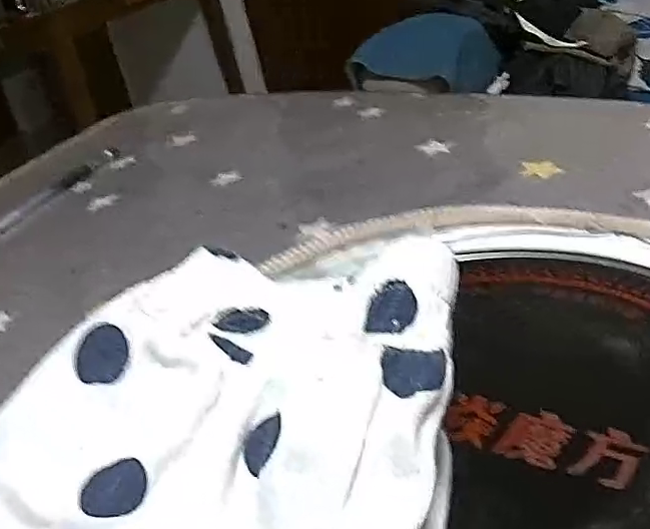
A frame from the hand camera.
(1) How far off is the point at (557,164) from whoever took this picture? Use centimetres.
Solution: Approx. 41 cm.
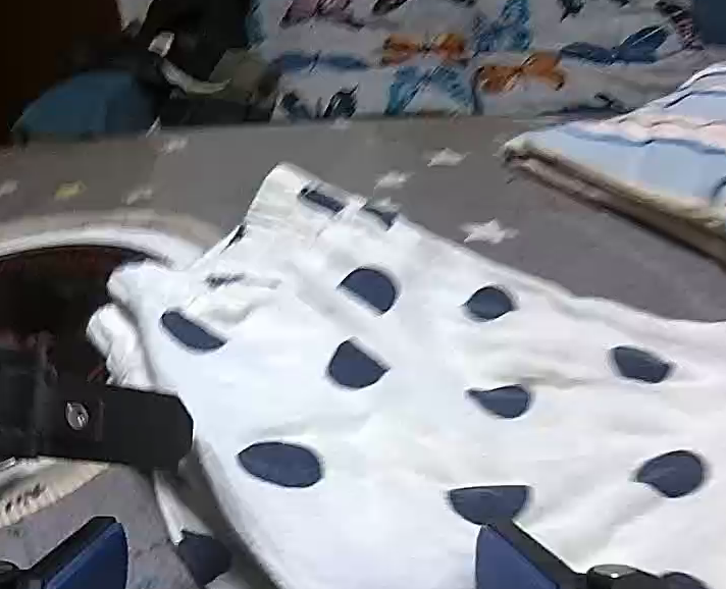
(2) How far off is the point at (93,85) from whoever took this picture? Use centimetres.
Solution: Approx. 155 cm.
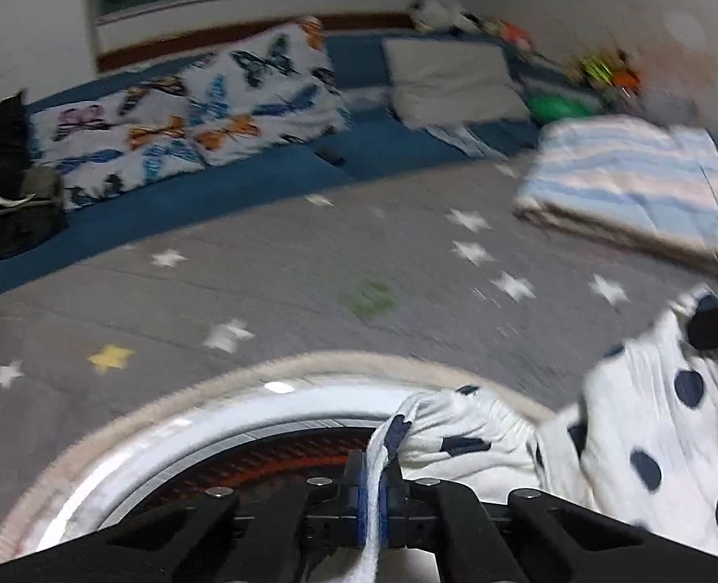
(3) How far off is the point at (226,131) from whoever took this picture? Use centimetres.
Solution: Approx. 147 cm.
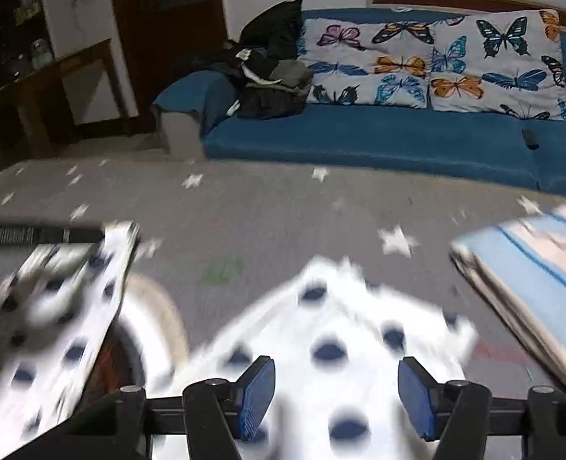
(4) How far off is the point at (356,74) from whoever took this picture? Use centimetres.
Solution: Approx. 145 cm.
